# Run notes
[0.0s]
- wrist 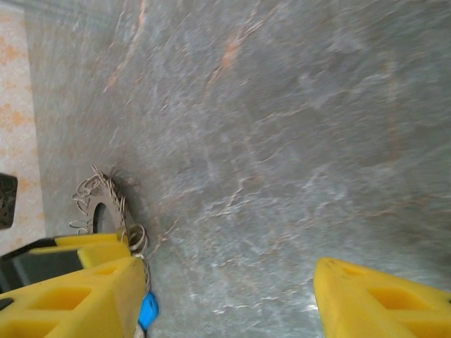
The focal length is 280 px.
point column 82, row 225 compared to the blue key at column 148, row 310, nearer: the blue key at column 148, row 310
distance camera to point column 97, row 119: 11.9 in
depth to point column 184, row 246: 7.9 in
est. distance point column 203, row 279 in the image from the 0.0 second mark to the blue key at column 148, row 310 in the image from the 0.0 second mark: 3.4 in
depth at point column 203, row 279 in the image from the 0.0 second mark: 7.4 in
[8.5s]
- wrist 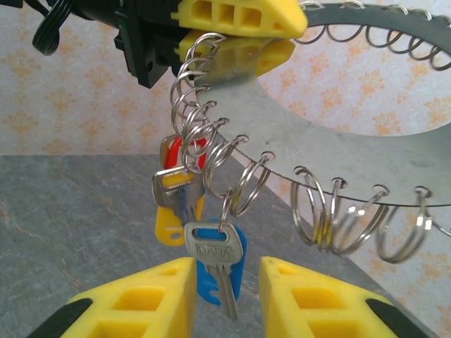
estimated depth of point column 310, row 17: 6.1 in
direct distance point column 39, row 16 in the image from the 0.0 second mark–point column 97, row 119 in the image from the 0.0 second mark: 12.0 in
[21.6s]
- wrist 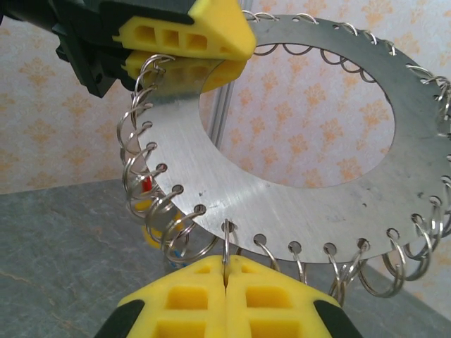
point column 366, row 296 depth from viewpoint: 18.9 in
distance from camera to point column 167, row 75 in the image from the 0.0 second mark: 7.9 in
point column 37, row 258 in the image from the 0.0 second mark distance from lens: 6.7 in
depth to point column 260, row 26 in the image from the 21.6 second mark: 6.0 in
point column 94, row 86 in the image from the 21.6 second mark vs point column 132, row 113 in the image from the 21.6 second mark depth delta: 1.5 in
